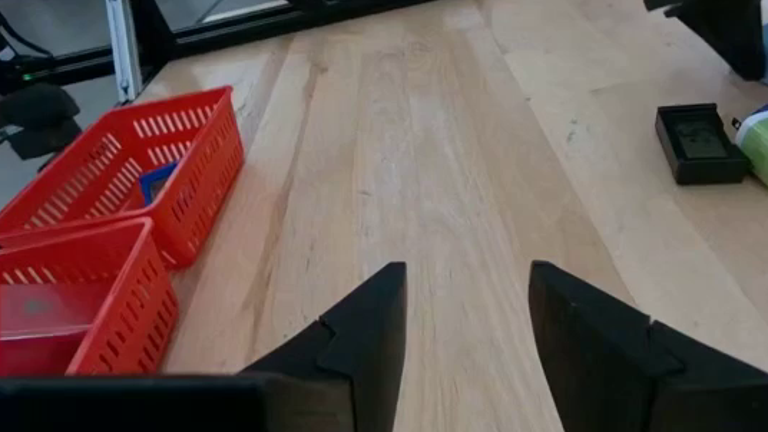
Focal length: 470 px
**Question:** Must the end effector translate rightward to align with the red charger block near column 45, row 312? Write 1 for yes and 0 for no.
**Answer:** 0

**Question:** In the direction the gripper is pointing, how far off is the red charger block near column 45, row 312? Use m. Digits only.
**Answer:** 0.085

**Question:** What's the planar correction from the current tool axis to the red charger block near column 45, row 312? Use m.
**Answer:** 0.185 to the left, 0.067 down

